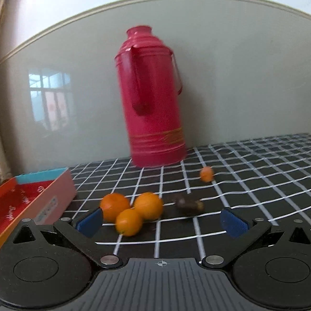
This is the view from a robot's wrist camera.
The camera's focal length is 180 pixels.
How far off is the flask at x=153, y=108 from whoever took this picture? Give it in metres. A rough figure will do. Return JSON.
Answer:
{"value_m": 0.38}
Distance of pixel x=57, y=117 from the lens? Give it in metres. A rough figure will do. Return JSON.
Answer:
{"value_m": 0.55}
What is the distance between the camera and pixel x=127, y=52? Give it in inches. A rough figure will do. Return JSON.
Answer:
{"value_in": 13}
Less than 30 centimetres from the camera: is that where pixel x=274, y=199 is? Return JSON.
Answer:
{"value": true}
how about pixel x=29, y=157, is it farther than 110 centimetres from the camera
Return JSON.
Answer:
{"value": false}
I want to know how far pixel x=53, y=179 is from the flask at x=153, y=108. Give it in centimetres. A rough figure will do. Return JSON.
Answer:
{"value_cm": 26}
